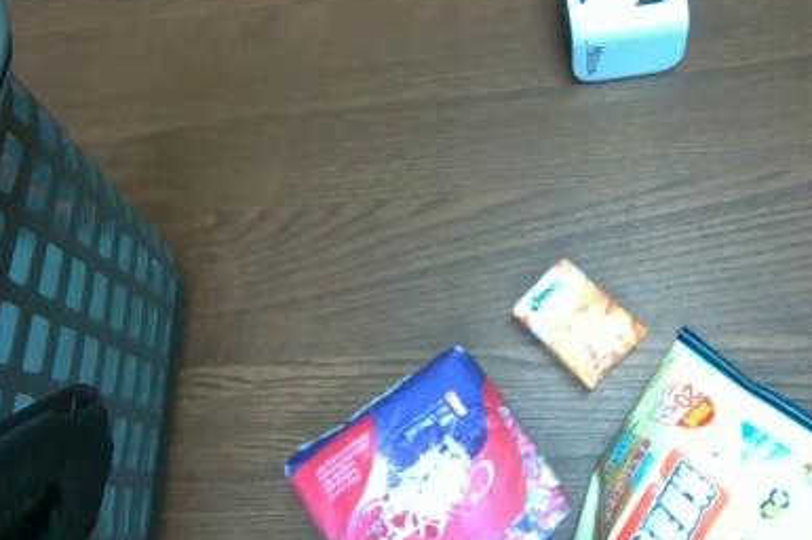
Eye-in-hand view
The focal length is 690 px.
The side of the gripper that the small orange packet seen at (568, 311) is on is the right.
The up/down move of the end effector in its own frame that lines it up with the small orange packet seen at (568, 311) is 0.208 m down.
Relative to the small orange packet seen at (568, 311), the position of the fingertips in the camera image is lower.
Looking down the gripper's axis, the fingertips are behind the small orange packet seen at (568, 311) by 0.306 m.
